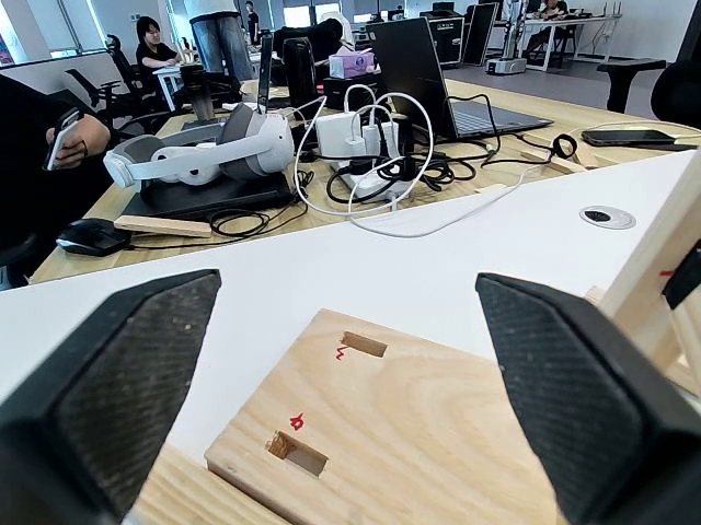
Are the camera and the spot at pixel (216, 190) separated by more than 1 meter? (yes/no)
no

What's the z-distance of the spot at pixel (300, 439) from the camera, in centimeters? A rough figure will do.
approx. 20 centimeters

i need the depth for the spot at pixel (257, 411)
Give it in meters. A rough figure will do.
approx. 0.22 meters

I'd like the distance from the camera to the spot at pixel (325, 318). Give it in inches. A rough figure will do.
approx. 11 inches

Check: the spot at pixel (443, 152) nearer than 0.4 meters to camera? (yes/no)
no

